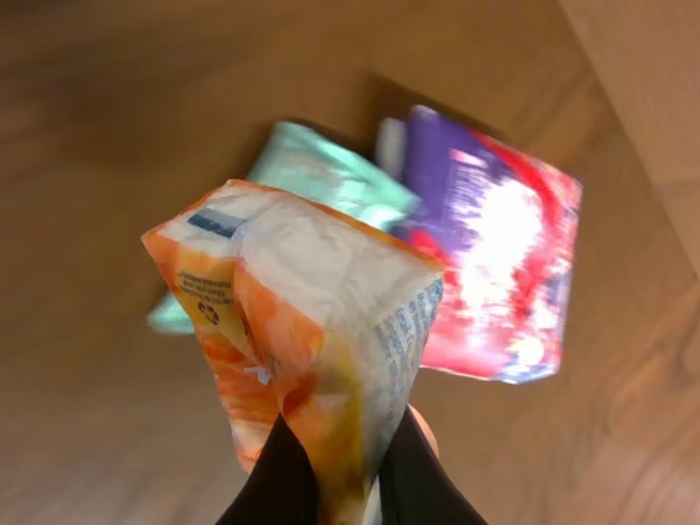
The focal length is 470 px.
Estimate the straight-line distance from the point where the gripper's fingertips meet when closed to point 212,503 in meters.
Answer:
0.18

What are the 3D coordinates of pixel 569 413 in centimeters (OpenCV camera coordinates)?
(16.4, 11.3, 35.8)

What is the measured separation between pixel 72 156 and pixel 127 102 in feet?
0.12

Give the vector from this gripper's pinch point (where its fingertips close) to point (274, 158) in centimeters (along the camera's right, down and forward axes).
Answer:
(-3.4, -8.6, 14.0)

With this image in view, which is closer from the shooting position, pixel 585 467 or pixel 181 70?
pixel 181 70

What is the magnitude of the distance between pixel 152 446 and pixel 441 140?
0.21 metres

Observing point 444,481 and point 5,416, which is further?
point 5,416

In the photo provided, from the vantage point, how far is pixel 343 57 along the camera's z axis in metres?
0.29

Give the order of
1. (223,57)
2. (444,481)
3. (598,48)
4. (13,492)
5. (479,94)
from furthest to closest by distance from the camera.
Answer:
(598,48), (479,94), (223,57), (13,492), (444,481)

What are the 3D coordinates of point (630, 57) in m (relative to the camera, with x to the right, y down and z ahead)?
(0.230, -0.168, 0.392)

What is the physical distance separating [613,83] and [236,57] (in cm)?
32.3

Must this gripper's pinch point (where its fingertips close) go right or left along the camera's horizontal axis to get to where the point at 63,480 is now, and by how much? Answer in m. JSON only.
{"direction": "left", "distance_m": 0.124}

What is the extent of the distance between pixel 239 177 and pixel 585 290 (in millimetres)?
282

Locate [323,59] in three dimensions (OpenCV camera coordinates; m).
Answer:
(-0.016, -0.122, 0.282)

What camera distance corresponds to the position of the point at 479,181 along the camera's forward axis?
0.826ft

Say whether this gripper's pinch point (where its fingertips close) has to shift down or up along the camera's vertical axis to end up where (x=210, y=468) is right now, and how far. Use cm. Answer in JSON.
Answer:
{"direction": "down", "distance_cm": 6.9}

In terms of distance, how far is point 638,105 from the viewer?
0.41 m

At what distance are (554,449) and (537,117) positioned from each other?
24.8 centimetres

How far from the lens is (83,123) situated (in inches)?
8.64

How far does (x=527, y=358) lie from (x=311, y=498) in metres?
0.22

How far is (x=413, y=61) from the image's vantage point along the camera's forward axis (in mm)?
313

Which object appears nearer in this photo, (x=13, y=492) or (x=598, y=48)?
(x=13, y=492)

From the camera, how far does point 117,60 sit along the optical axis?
0.23 metres

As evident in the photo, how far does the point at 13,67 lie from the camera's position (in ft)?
0.68

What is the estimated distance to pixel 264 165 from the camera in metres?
0.23

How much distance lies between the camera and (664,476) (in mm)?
406

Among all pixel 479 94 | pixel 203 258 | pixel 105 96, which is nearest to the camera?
pixel 203 258
